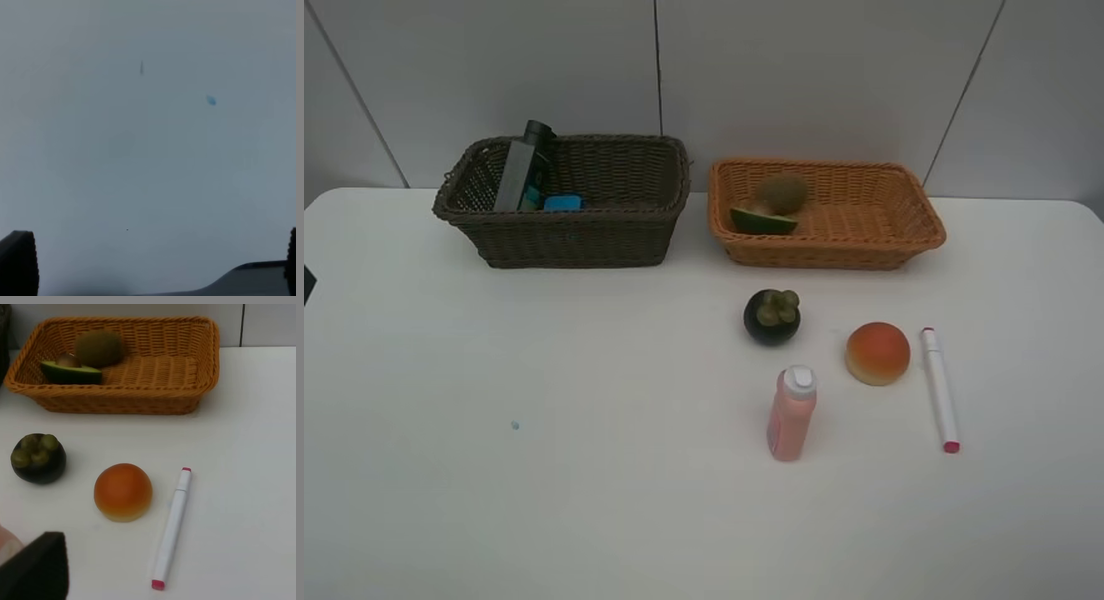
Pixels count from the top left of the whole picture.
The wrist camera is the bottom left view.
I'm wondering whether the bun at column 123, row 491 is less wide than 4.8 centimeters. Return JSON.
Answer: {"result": false}
